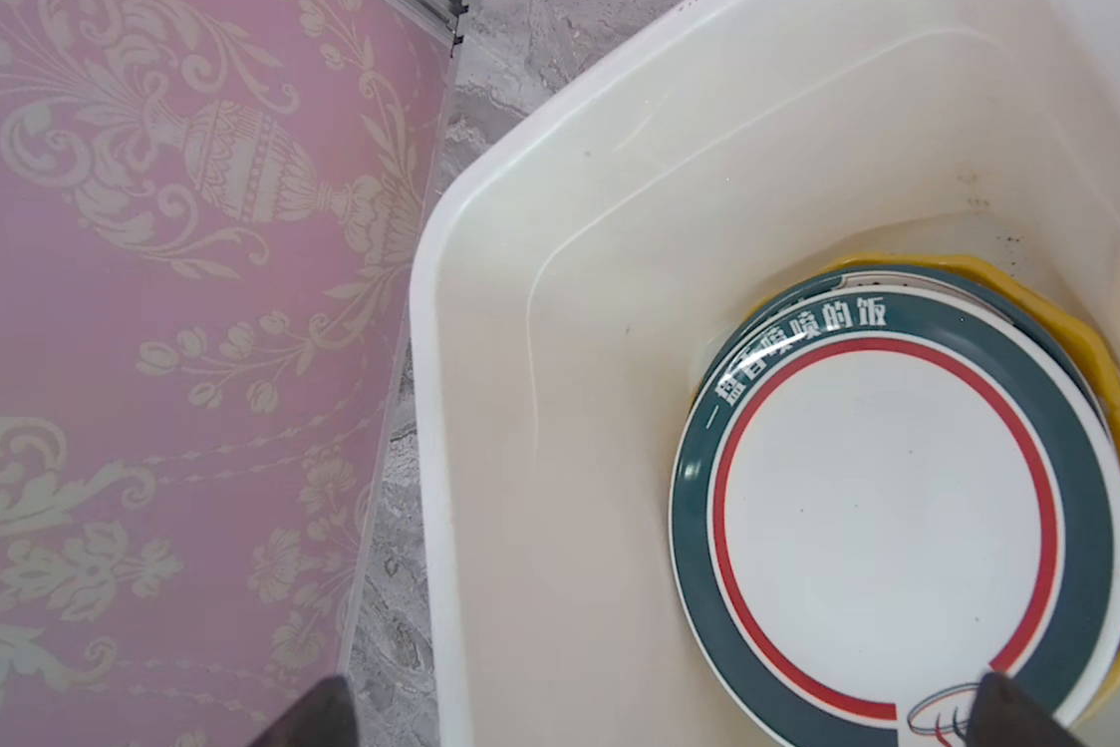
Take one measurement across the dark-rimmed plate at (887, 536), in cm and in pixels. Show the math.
Physical span ~ 18.3 cm
Edge pixels: (695, 637), (1106, 410)
Apparent span = sqrt((1106 - 695)**2 + (637 - 410)**2) = 470 px
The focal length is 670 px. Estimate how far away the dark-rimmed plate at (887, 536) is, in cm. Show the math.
Distance from the camera = focal length * physical span / apparent span = 670 * 18.3 / 470 = 26.1 cm
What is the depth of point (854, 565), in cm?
28.0
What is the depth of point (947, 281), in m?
0.28
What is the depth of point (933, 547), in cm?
26.6
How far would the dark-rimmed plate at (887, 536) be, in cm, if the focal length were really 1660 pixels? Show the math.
Distance from the camera = focal length * physical span / apparent span = 1660 * 18.3 / 470 = 64.6 cm
